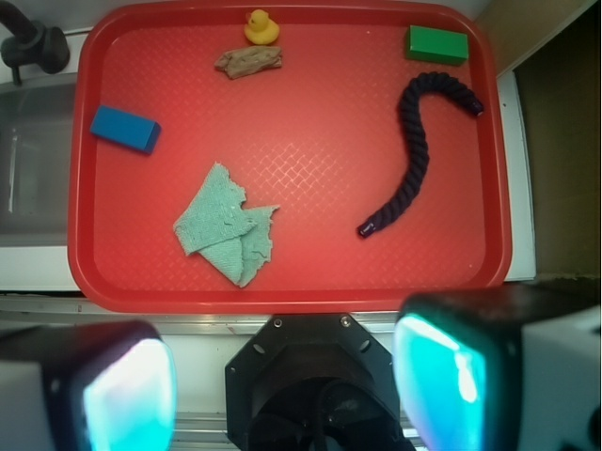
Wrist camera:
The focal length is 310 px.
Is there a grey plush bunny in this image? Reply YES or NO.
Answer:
NO
How far off is the duck from whoever took this picture? Use a full sentence. It may not be in the frame, in which case answer None.
Answer:
The duck lies at roughly 29.2 centimetres from the camera.
Find the depth of the surface at (147,92). Use a full sentence.
Answer:
Measured from the camera, the surface at (147,92) is 30.2 centimetres away.
Point to the wood chip, then give the depth in centimetres. It may not be in the frame, in which case answer None.
Answer:
(248,62), 29.8 centimetres
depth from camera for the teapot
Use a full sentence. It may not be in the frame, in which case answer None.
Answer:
None
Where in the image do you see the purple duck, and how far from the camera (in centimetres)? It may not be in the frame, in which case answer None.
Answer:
None
